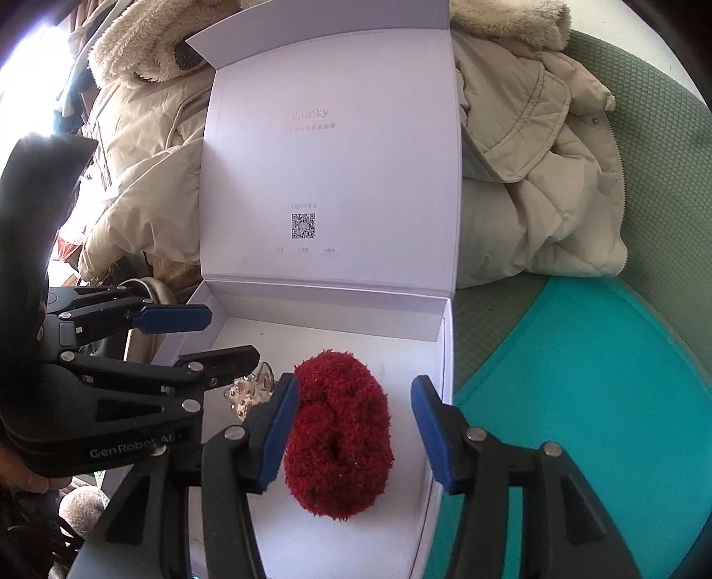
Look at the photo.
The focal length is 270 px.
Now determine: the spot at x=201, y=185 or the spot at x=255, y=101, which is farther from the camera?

The spot at x=201, y=185.

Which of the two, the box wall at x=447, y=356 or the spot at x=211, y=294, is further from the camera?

The spot at x=211, y=294.

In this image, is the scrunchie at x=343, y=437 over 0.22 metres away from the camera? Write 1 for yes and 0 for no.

0

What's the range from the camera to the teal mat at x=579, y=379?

0.18 metres.

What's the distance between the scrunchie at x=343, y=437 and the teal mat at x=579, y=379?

0.21 metres.

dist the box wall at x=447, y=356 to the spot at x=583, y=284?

0.24 metres.

